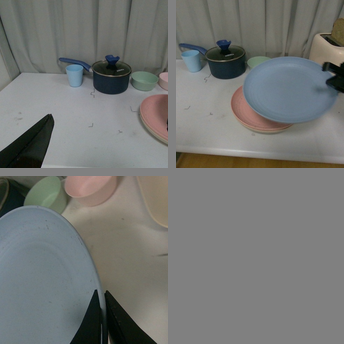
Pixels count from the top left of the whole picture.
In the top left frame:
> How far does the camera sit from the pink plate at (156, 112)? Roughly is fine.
The pink plate at (156, 112) appears at a camera distance of 46 centimetres.
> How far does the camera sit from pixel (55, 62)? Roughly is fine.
Pixel (55, 62) appears at a camera distance of 71 centimetres.
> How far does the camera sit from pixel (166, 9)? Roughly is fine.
Pixel (166, 9) appears at a camera distance of 52 centimetres.
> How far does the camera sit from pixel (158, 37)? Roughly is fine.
Pixel (158, 37) appears at a camera distance of 58 centimetres.
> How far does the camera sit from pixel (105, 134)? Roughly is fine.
Pixel (105, 134) appears at a camera distance of 40 centimetres.
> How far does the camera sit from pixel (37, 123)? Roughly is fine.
Pixel (37, 123) appears at a camera distance of 9 centimetres.
